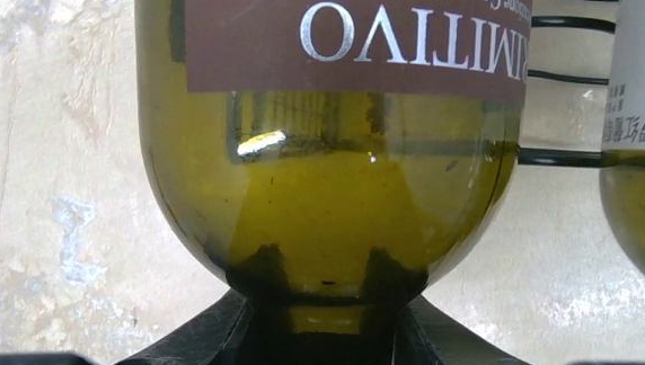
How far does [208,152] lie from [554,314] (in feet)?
0.81

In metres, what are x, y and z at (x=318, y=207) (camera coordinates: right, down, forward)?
(-0.001, 0.004, 0.083)

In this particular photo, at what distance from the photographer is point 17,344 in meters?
0.33

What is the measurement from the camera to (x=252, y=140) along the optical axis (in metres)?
0.08

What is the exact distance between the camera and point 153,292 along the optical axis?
1.010 ft

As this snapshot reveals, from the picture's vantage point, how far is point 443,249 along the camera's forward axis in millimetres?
94

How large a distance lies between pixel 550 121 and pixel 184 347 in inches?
9.17

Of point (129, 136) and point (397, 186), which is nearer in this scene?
point (397, 186)

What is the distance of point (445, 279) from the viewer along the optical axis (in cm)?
27.3

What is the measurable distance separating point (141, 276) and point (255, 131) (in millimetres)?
260

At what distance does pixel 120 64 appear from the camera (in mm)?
300

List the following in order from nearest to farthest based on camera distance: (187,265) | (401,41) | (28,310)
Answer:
(401,41) → (187,265) → (28,310)

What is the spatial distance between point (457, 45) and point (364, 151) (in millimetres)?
25

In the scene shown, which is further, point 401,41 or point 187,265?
point 187,265

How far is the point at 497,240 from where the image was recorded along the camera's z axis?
26.6 centimetres

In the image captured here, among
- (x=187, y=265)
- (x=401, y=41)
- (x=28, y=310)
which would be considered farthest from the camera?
(x=28, y=310)

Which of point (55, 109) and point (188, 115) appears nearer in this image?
point (188, 115)

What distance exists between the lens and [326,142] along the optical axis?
80 mm

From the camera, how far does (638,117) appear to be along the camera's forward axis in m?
0.11

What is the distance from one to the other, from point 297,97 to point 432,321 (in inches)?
2.06

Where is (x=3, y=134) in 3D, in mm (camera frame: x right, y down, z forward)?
(-205, -31, 319)

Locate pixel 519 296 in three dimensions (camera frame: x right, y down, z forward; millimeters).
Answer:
(109, 64, 266)

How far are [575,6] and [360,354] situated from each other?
0.745 ft
